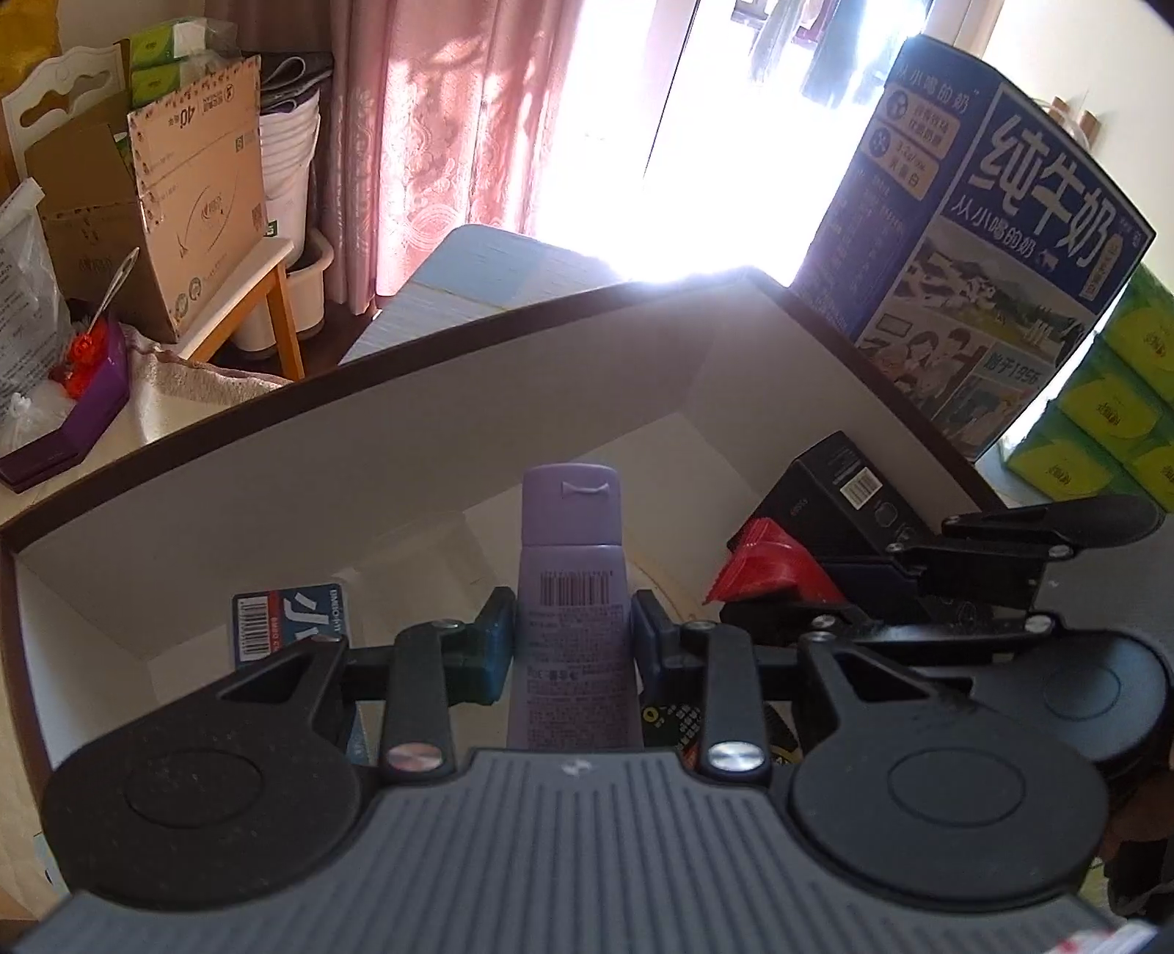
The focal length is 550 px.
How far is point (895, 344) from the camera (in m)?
0.297
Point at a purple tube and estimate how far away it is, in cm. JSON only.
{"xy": [571, 610], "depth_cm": 13.2}
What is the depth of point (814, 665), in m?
0.082
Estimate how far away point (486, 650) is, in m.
0.104
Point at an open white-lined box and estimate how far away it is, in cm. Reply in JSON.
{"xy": [367, 456], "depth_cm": 19.1}
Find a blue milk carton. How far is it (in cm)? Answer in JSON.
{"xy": [991, 243], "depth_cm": 23.0}
